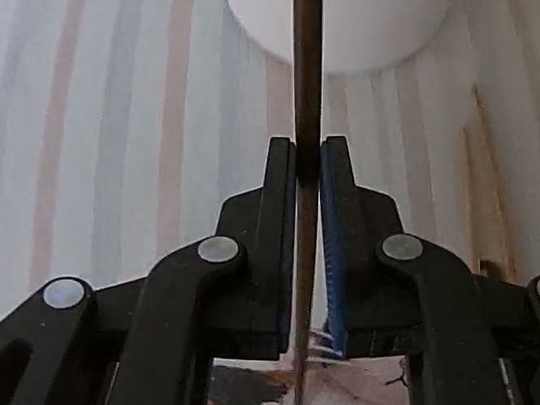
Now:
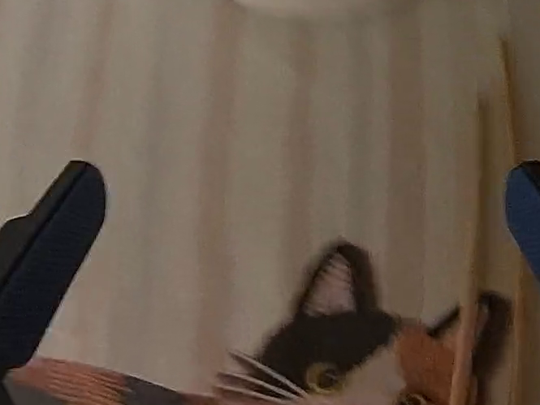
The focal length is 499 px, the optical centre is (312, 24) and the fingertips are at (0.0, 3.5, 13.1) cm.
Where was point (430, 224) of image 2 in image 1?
[440, 217]
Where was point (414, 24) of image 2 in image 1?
[413, 75]
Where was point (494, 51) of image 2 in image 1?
[470, 94]
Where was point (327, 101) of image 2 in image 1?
[360, 132]
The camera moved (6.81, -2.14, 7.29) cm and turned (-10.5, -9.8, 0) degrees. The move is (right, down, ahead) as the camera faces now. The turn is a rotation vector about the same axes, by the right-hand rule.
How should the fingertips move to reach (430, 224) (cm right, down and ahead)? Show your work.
Match in image 1: (440, 217)
Lens distortion: significant, but it mostly cancels in the depth
Without the rotation = (440, 217) rotated by (10.5, 9.8, 0) degrees = (527, 126)
Parallax in y = 126 - 224 = -98 px
Pixels from centre = 126 - 24 = 102 px
Depth = (focal length * move down - pixels from centre * move ahead) / parallax = (499 * (-2.14) - 102 * 7.29) / (-98) = (-1067.86 - 743.58) / (-98) = -1811.44 / (-98) = 18.5 cm
Right of the camera: about 4.7 cm
Down from the camera: about 8.0 cm
Offset = (right, down, depth) - fingertips = (4.7, 8.0, 18.5) - (0.0, 3.5, 13.1) = (4.7, 4.5, 5.4) cm
Between the fingers? no
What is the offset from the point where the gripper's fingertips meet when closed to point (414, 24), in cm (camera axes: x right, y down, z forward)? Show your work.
Match in image 1: (413, 75)
Lens distortion: small
Without the rotation = (413, 75) rotated by (10.5, 9.8, 0) degrees = (506, -17)
Parallax in x = 506 - 414 = 92 px
Pixels from centre = 506 - 312 = 194 px
Depth = (focal length * move right - pixels from centre * move ahead) / parallax = (499 * 6.81 - 194 * 7.29) / 92 = (3398.19 - 1414.26) / 92 = 1983.93 / 92 = 21.6 cm
Right of the camera = (x - centre x) * depth / focal length = (414 - 312) * 21.6 / 499 = 4.4 cm
Down from the camera = (y - centre y) * depth / focal length = (24 - 24) * 21.6 / 499 = 0.0 cm
Offset = (right, down, depth) - fingertips = (4.4, 0.0, 21.6) - (0.0, 3.5, 13.1) = (4.4, -3.5, 8.5) cm
Between the fingers? no
